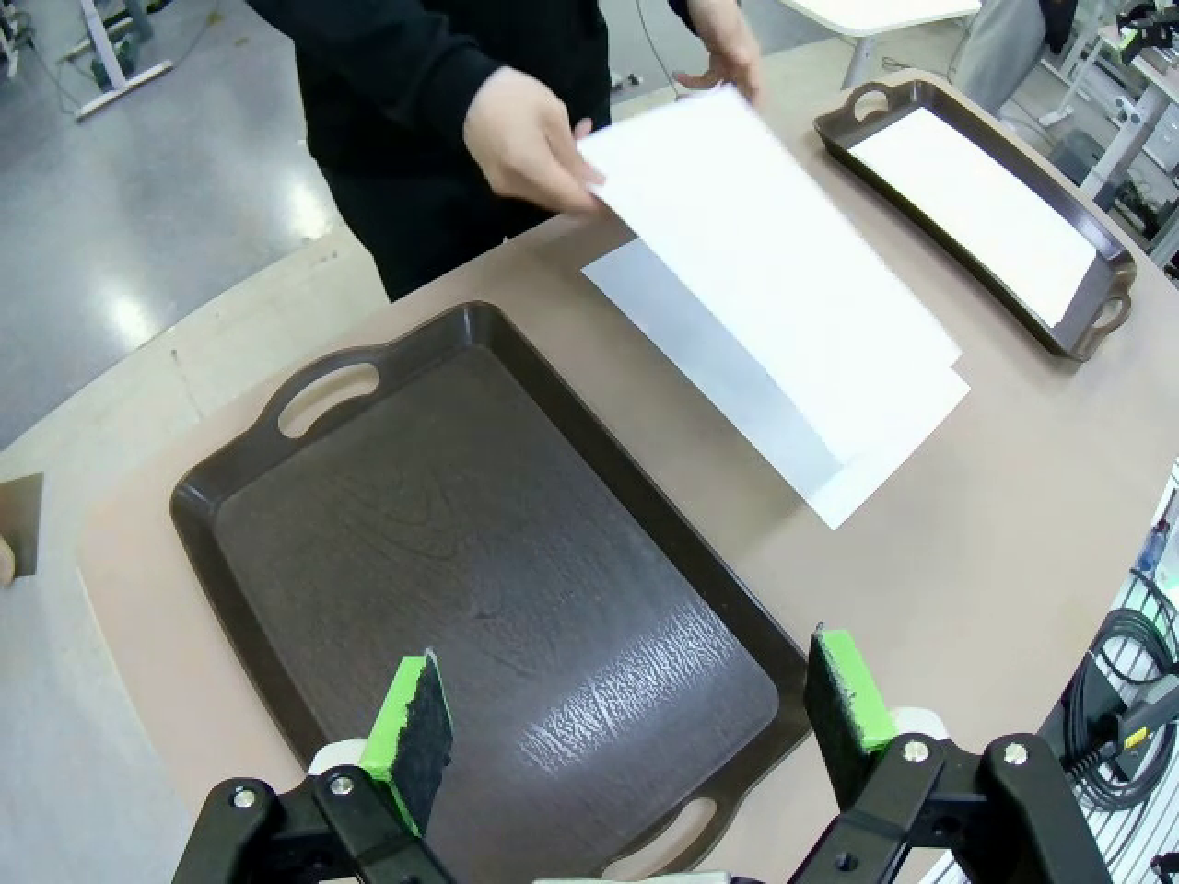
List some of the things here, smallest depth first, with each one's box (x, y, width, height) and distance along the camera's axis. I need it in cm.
- dark brown tray: [171, 304, 636, 580], 41.0 cm
- dark brown tray: [814, 79, 323, 282], 58.0 cm

